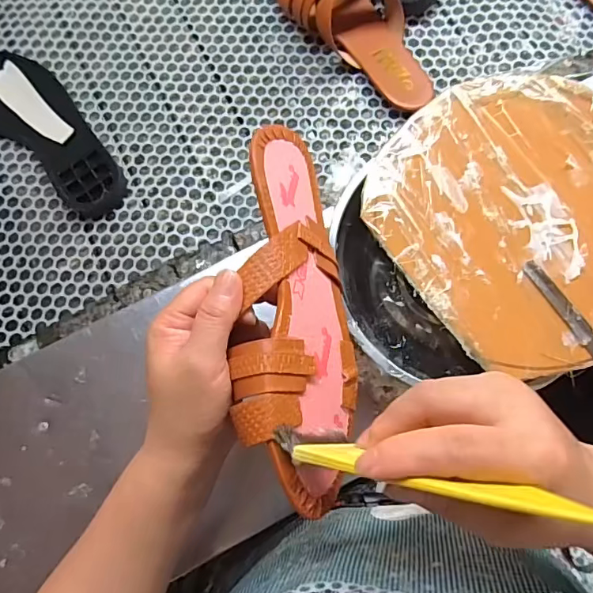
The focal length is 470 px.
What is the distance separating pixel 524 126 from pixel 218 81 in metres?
0.335

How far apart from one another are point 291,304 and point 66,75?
455 millimetres

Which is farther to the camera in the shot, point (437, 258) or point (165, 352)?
point (437, 258)

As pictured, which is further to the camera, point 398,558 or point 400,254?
point 400,254

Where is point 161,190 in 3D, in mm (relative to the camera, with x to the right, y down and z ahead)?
(-141, -112, 501)

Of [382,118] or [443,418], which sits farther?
[382,118]

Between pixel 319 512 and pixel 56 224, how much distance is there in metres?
0.415

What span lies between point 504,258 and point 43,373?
16.76 inches

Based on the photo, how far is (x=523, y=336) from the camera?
1.154 feet

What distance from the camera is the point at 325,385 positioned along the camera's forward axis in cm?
29.4

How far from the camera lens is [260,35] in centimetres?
54.3

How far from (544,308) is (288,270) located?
0.686ft

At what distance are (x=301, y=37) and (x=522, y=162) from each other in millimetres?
302

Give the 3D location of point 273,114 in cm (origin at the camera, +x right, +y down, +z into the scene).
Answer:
(-2.5, -20.3, 52.2)

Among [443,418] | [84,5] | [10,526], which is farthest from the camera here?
[84,5]

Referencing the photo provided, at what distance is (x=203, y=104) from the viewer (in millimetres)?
531

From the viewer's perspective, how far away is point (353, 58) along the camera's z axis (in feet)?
1.674

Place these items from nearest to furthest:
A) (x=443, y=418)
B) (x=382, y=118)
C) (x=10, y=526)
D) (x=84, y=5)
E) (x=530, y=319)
(x=443, y=418) < (x=530, y=319) < (x=10, y=526) < (x=382, y=118) < (x=84, y=5)

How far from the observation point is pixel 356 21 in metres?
0.520

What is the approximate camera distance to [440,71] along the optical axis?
0.513 meters

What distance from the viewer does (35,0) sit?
0.578 m

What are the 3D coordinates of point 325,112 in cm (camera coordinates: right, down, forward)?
(3.2, -20.3, 51.4)

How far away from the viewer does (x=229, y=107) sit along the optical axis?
0.529m
